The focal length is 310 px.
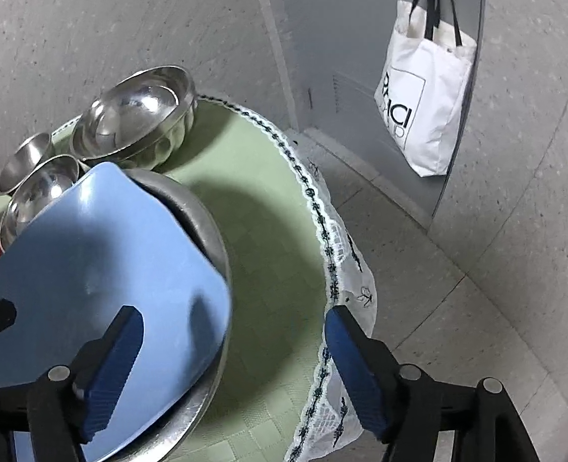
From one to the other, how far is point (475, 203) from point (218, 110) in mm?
907

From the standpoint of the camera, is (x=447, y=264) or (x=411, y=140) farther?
(x=447, y=264)

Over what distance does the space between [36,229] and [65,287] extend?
47 millimetres

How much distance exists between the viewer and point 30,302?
14.9 cm

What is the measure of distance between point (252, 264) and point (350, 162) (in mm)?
1372

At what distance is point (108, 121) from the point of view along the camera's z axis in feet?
0.93

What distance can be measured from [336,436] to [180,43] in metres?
1.31

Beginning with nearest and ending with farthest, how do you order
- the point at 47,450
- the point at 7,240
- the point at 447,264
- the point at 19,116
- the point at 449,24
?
1. the point at 47,450
2. the point at 7,240
3. the point at 449,24
4. the point at 19,116
5. the point at 447,264

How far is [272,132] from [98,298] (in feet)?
0.70

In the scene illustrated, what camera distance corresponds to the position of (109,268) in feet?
0.57

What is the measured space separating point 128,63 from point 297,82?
82.4 cm

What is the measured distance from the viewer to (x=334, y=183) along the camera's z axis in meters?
1.48

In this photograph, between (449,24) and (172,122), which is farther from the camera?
(449,24)

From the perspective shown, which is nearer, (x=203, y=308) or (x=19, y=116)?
(x=203, y=308)

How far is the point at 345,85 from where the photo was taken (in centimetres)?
118.1

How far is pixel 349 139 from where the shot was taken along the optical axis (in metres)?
1.42

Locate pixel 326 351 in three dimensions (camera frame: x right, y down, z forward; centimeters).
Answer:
(2.9, 7.6, 18.6)

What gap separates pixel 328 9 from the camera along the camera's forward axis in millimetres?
922

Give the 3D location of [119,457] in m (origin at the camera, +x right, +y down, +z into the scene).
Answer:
(-0.065, 0.097, 0.091)

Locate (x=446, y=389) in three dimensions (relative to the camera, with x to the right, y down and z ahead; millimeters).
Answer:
(49, 44, 71)

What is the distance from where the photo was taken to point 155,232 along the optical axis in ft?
0.53

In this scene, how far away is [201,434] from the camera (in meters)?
0.16

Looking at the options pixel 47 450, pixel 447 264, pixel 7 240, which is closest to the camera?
pixel 47 450
